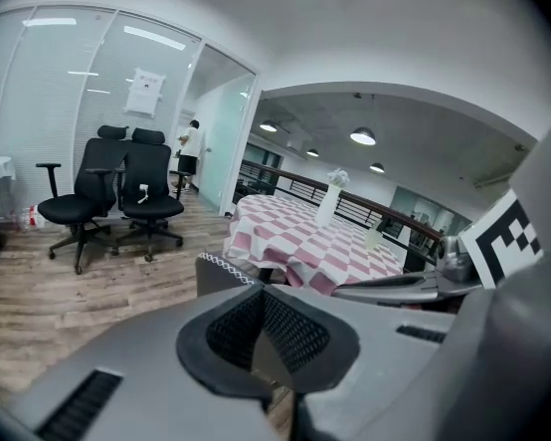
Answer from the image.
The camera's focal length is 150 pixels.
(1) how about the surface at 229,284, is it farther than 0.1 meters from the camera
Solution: yes
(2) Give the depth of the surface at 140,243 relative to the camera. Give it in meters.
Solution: roughly 1.141 meters
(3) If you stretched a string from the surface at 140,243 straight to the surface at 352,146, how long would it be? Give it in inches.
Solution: roughly 278.8 inches
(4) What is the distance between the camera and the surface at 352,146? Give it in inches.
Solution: roughly 217.3 inches
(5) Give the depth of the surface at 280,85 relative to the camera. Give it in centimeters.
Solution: roughly 170.5 centimeters
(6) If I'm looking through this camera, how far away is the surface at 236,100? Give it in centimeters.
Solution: roughly 200.7 centimeters
